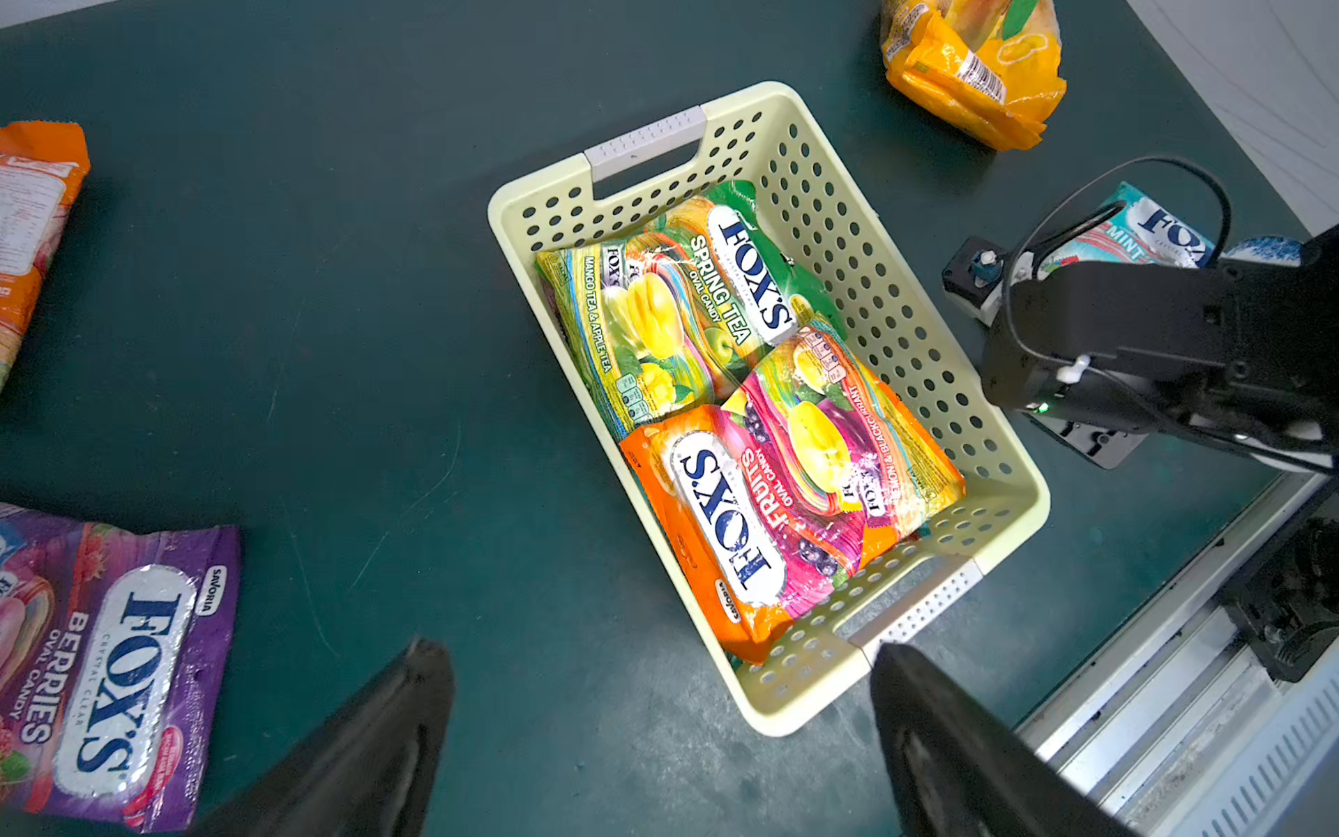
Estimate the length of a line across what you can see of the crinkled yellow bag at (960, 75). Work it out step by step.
Physical span ≈ 13.4 cm
Edge pixels: (886, 75), (1058, 75)
Span in the image = 1058 − 886 = 172 px
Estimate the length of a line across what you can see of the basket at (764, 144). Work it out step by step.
Physical span ≈ 29.6 cm
Edge pixels: (646, 126), (912, 635)
Span in the image = √((912 − 646)² + (635 − 126)²) = 574 px
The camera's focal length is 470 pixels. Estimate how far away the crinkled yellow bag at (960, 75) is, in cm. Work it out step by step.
Depth = focal length × physical span ÷ span in the image = 470 × 13.4 ÷ 172 = 36.6 cm
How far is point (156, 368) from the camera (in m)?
0.28
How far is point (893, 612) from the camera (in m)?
0.24
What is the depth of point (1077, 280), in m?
0.20
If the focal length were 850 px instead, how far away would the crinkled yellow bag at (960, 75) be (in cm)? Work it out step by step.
Depth = focal length × physical span ÷ span in the image = 850 × 13.4 ÷ 172 = 66.2 cm
